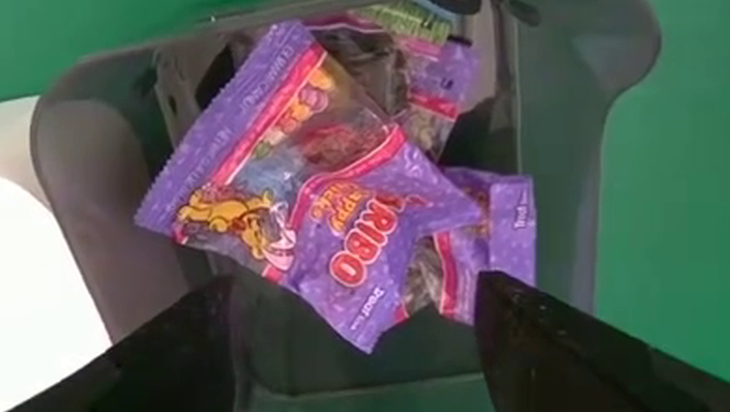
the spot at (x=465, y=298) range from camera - 9 inches
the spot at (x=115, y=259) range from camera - 6 inches
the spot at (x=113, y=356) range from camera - 3 inches
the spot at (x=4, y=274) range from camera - 6 inches
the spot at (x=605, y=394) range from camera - 3 inches
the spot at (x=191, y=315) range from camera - 3 inches
